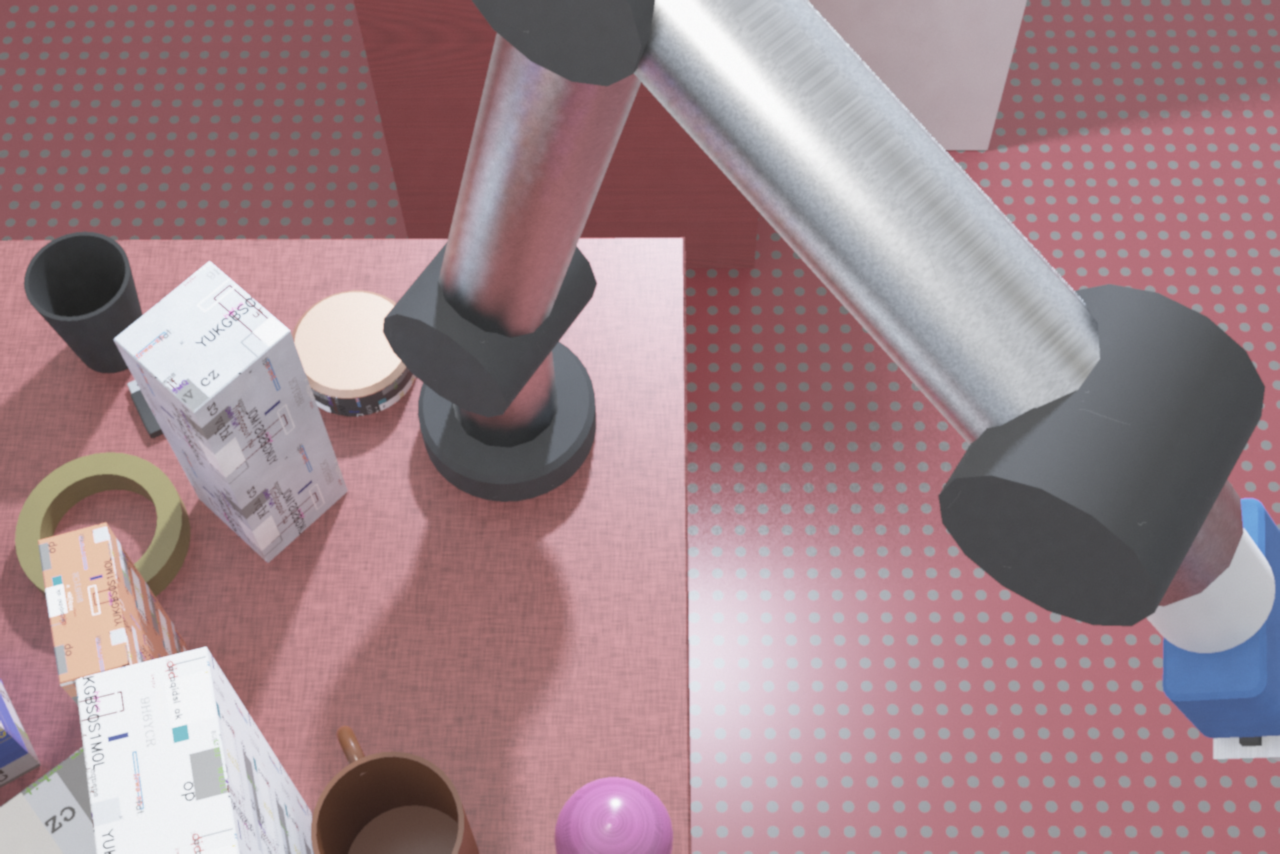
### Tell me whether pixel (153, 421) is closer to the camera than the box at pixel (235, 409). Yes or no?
no

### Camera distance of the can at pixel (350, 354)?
1.21 meters

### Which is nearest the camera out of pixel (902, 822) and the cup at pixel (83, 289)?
the cup at pixel (83, 289)

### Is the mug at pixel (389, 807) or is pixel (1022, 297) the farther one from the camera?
the mug at pixel (389, 807)

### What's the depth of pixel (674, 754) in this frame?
1.11 meters

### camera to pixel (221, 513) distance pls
1.17 meters

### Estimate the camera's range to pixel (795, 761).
2.00 meters

